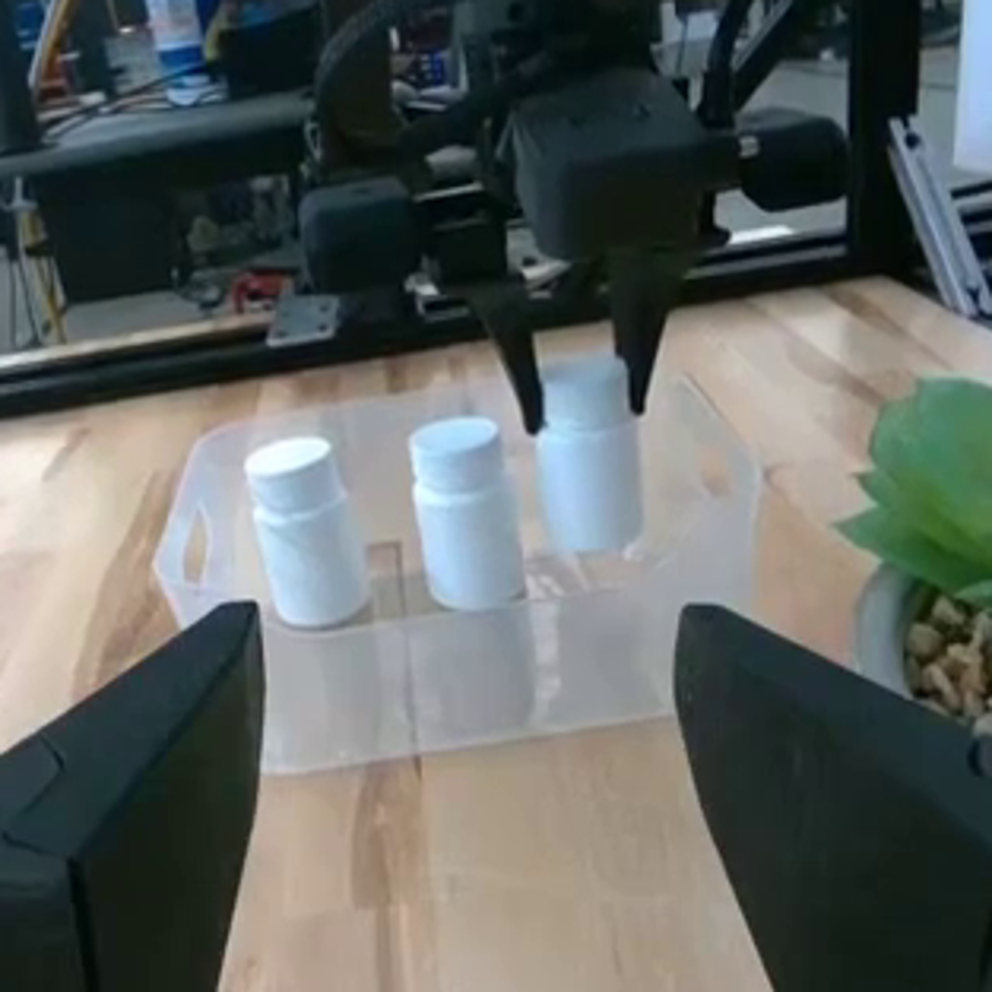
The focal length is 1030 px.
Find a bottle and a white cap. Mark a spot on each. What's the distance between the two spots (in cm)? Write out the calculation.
Bottle: at (467, 505), depth ~ 40.7 cm
White cap: at (584, 381), depth ~ 39.5 cm
Offset in the image plane ~ 6.5 cm
Depth offset = 40.7 - 39.5 = 1.2 cm
Distance = sqrt(offset in the image plane**2 + depth offset**2) = sqrt(6.5**2 + 1.2**2) = 6.6 cm
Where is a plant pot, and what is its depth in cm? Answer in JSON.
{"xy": [895, 591], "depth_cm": 19.0}
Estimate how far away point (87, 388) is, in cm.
83.1
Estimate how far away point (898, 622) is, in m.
0.185
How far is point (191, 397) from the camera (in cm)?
80.0
